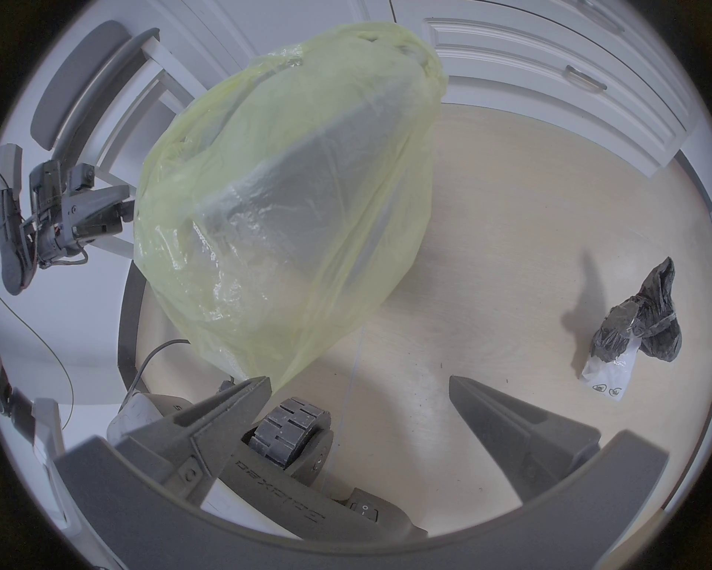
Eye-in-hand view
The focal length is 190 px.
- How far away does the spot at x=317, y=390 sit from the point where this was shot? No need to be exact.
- 28 centimeters
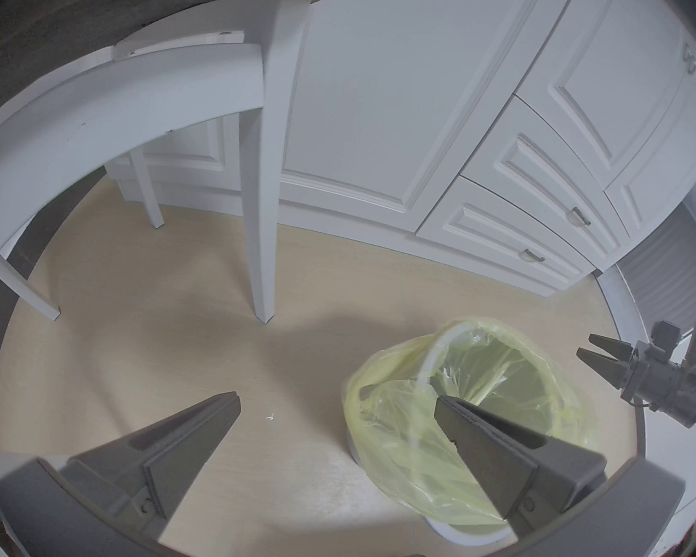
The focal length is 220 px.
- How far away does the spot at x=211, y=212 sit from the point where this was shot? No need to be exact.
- 48 centimeters
